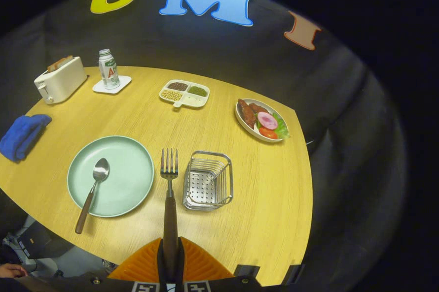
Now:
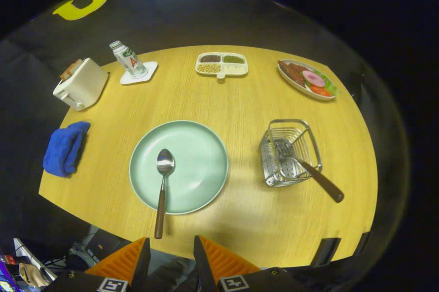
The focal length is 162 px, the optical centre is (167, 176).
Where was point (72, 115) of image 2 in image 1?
[40, 106]
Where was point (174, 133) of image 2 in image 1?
[116, 146]
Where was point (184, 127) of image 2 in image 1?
[125, 143]
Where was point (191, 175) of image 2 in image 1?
[120, 186]
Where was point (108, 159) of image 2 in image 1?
[55, 156]
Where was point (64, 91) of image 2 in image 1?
[44, 82]
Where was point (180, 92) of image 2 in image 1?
[137, 111]
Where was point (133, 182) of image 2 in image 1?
[69, 181]
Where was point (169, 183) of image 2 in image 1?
[99, 189]
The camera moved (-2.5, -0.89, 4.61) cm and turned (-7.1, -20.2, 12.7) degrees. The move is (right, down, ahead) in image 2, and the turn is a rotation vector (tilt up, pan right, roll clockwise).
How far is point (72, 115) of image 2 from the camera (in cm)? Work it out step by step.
Match in image 1: (40, 106)
Lens distortion: too large to triangulate
Estimated depth ≈ 55.3 cm
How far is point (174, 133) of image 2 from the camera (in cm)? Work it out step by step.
Match in image 1: (116, 146)
Lens distortion: too large to triangulate
Estimated depth ≈ 34.4 cm
